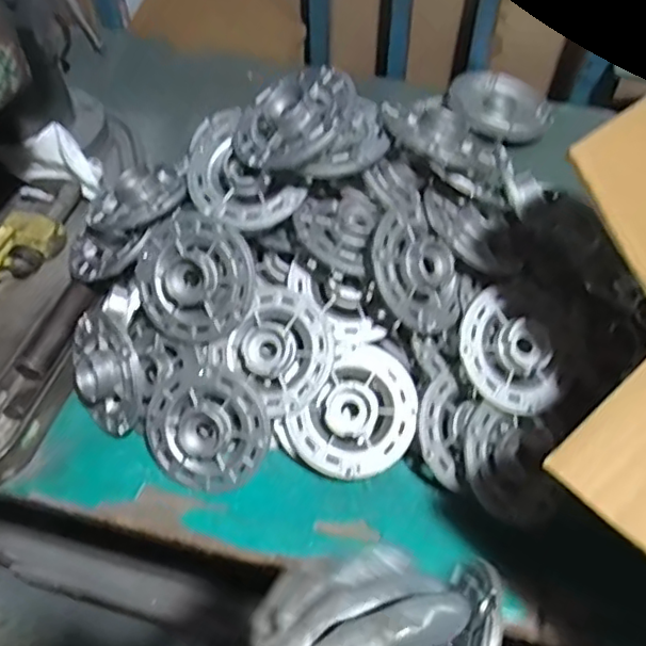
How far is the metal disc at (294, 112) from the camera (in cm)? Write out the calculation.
Opposite edges: (340, 71), (249, 168)
True size: about 11.0 cm
Apparent size = sqrt((340 - 249)^2 + (168 - 71)^2) = 133 px
Focal length: about 650 px
Distance from the camera = focal length * true size / apparent size = 650 * 11.0 / 133 = 53.8 cm
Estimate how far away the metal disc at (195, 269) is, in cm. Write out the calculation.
Opposite edges: (193, 210), (193, 345)
True size: about 11.8 cm
Apparent size = 345 - 210 = 135 px
Distance from the camera = focal length * true size / apparent size = 650 * 11.8 / 135 = 56.8 cm
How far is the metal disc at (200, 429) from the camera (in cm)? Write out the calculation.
Opposite edges: (207, 366), (207, 492)
True size: about 10.8 cm
Apparent size = 492 - 366 = 126 px
Distance from the camera = focal length * true size / apparent size = 650 * 10.8 / 126 = 55.7 cm
